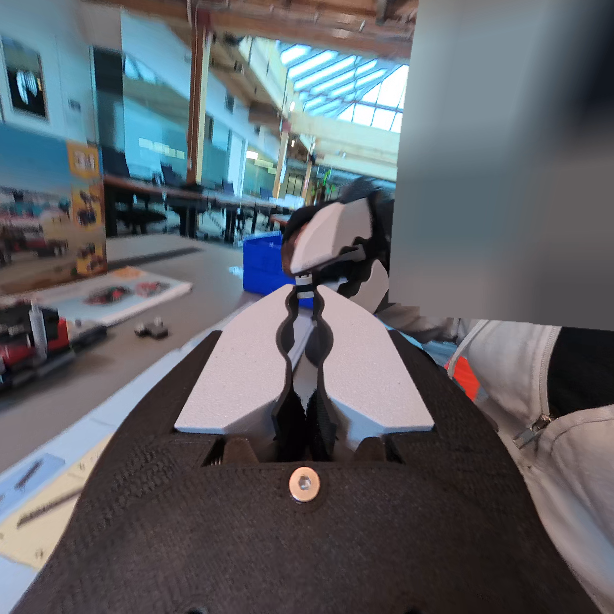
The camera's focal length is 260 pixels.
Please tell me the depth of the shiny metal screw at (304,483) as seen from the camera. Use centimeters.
5.2 centimetres

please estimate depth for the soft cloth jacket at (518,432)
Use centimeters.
20.8 centimetres

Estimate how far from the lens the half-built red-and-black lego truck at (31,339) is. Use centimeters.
20.2 centimetres

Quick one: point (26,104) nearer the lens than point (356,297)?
No

